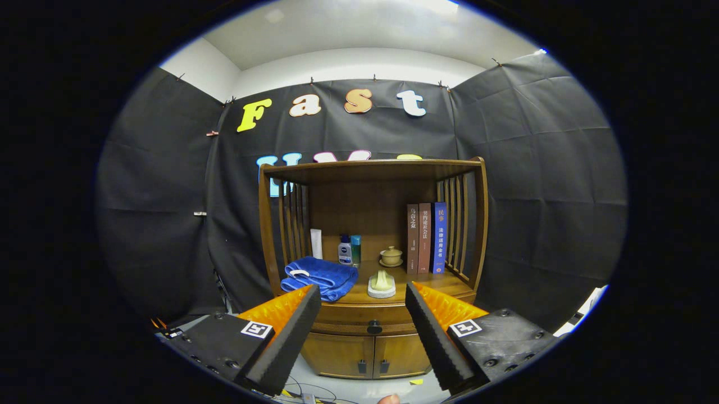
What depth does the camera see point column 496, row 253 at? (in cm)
82
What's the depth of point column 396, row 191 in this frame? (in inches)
29
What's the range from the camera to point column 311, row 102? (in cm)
106
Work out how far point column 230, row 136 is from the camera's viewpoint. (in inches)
41
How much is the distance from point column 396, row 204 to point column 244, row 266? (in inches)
46
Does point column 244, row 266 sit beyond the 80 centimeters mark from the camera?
Yes
